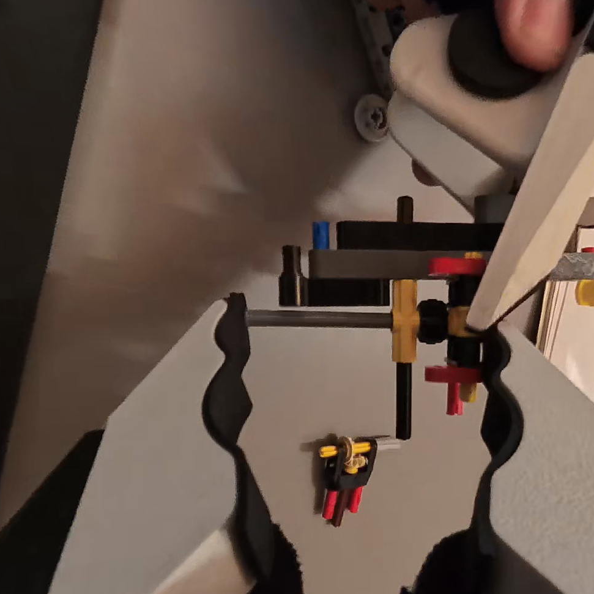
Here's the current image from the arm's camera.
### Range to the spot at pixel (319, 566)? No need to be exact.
9 in.

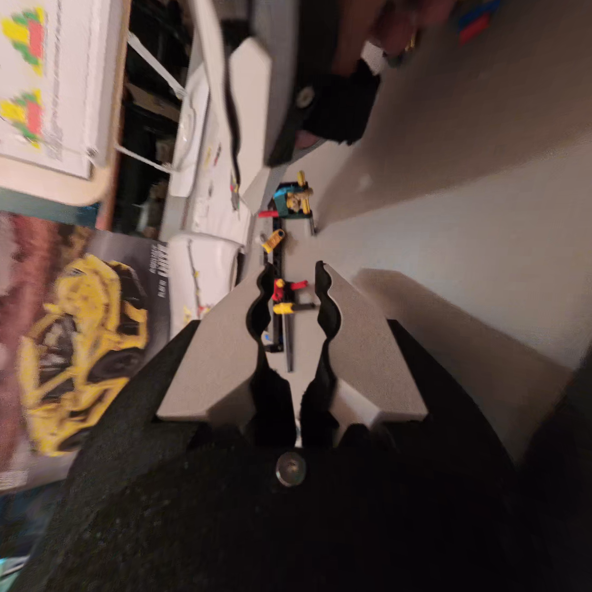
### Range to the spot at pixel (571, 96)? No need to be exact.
4 in.

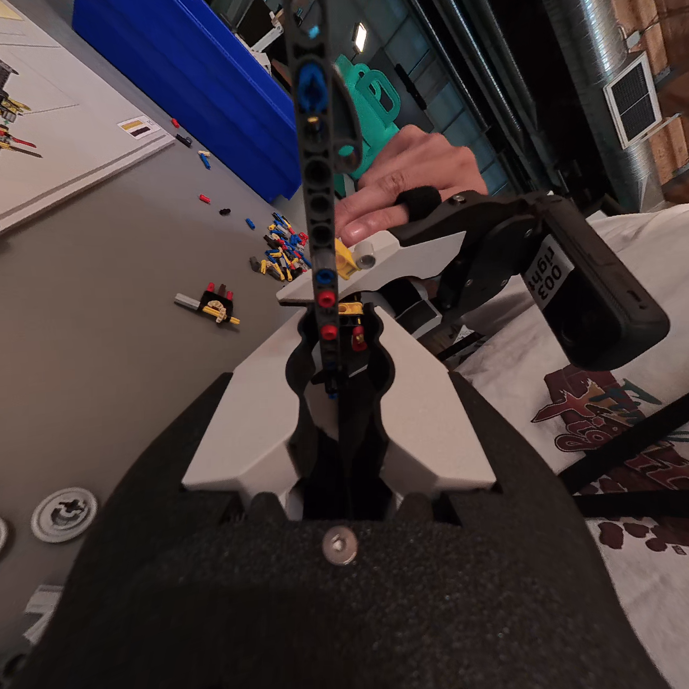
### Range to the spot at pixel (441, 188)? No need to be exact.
7 in.

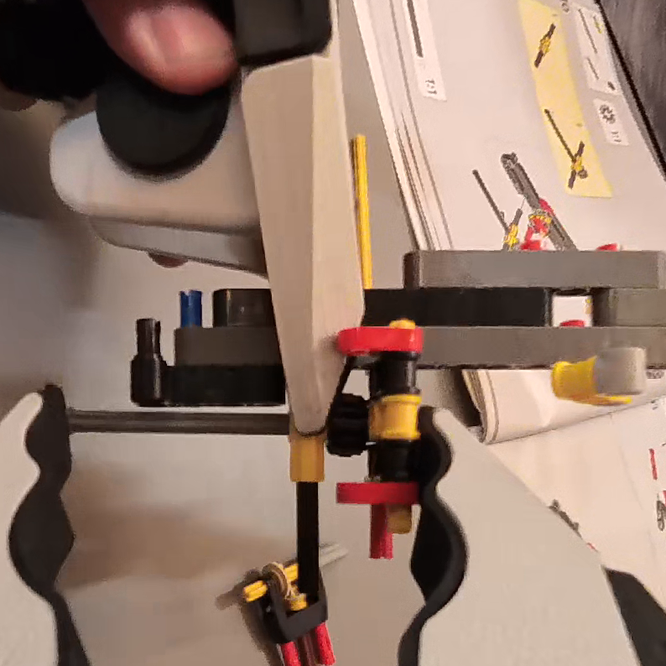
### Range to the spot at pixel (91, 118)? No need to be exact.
5 in.

